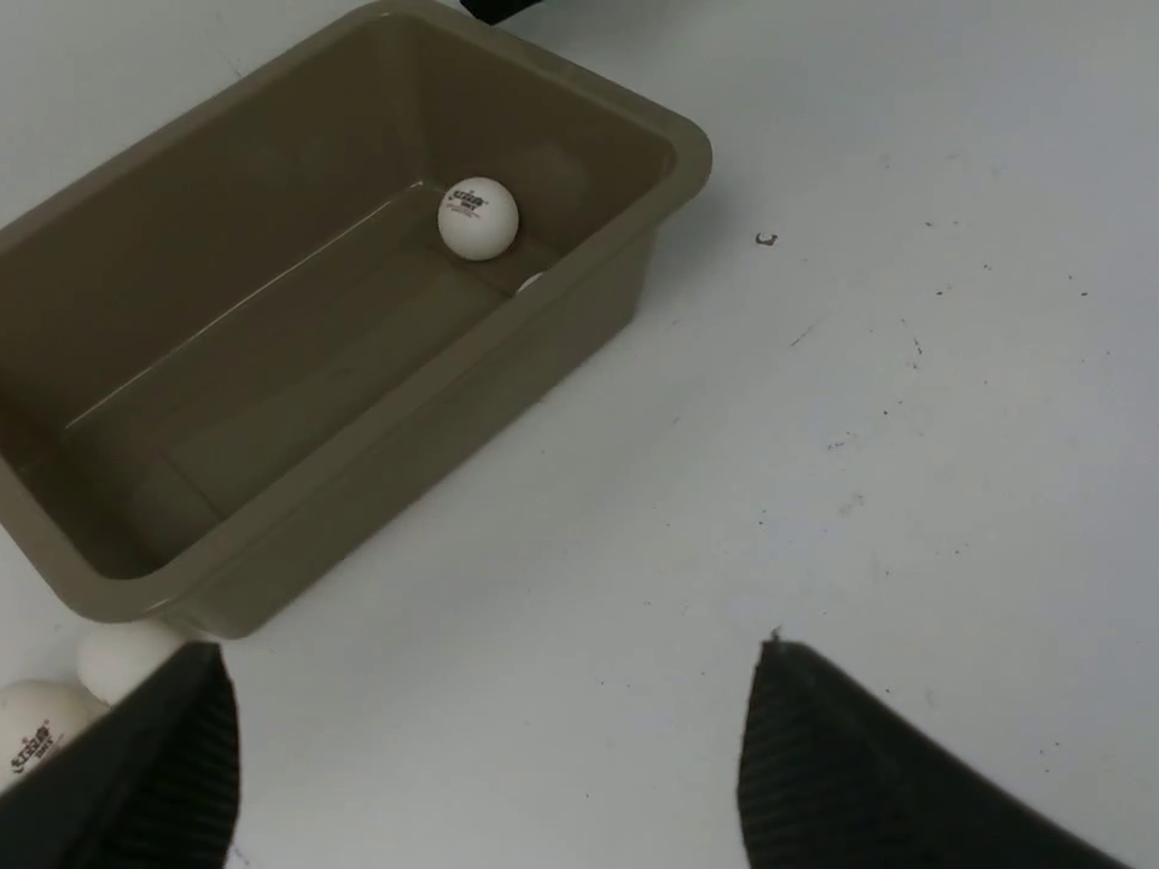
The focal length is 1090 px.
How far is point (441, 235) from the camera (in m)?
0.59
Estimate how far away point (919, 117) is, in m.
0.61
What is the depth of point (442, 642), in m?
0.43
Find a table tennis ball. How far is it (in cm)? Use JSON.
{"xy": [478, 209], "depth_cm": 54.2}
